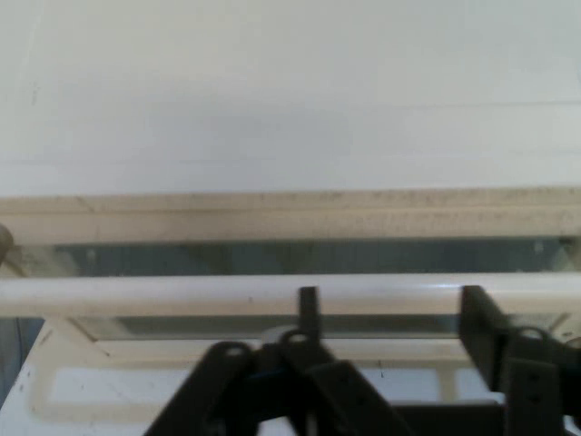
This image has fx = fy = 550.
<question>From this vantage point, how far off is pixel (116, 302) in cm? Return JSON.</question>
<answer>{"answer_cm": 28.0}</answer>
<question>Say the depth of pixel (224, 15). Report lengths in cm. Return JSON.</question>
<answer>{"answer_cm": 36.1}</answer>
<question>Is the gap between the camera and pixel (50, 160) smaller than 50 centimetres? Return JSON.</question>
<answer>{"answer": true}</answer>
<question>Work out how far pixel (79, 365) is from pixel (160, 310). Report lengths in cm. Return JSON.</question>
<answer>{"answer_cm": 35.3}</answer>
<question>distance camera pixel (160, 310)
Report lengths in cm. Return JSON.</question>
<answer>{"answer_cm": 28.2}</answer>
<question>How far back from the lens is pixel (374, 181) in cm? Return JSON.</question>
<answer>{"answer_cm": 29.2}</answer>
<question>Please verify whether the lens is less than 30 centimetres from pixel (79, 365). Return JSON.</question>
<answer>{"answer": false}</answer>
